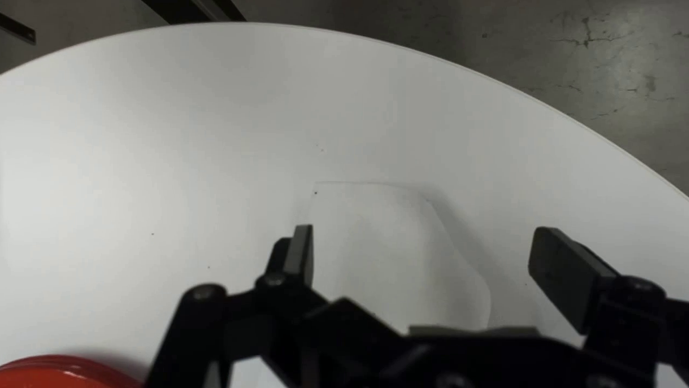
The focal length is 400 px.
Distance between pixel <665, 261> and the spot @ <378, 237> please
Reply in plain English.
It's about 16.4 cm.
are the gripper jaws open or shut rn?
open, spread wide apart
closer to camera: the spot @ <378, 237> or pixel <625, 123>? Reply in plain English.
The spot @ <378, 237> is closer.
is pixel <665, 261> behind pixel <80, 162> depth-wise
nope
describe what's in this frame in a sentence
A black two-finger gripper is over a white table with a curved edge, with a thin white sheet-like item on it, part of a round red object at the bottom left and a grey floor beyond.
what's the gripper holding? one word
nothing
